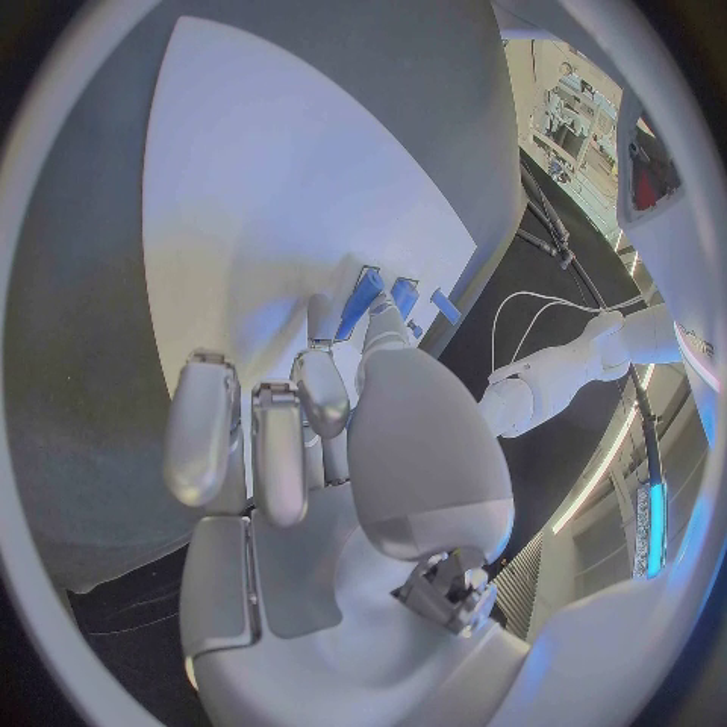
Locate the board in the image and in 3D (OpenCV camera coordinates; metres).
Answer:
[258, 199], at (-0.041, -0.056, 0.070)

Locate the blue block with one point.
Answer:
(361, 302)

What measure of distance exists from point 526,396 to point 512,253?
0.50 meters

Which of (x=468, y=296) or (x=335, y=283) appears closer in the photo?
(x=335, y=283)

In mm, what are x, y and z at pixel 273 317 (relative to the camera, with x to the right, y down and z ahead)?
(-50, -22, 115)

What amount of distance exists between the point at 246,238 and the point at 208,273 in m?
0.02

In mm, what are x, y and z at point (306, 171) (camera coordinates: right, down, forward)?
(-23, -70, 76)

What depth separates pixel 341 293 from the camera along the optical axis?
0.14 m

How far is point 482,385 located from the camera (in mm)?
694

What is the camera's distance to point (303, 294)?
0.12 m

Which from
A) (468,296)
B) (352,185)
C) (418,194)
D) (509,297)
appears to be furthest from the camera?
(509,297)

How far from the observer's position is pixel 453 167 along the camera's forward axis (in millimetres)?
138

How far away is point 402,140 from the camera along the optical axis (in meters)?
0.10

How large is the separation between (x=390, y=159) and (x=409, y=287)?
80mm

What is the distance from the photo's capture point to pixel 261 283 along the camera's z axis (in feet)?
0.32

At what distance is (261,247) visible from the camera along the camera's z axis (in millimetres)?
85

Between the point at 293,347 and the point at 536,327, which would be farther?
the point at 536,327

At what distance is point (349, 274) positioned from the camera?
13.8 cm

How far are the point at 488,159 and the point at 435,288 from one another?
0.15 m
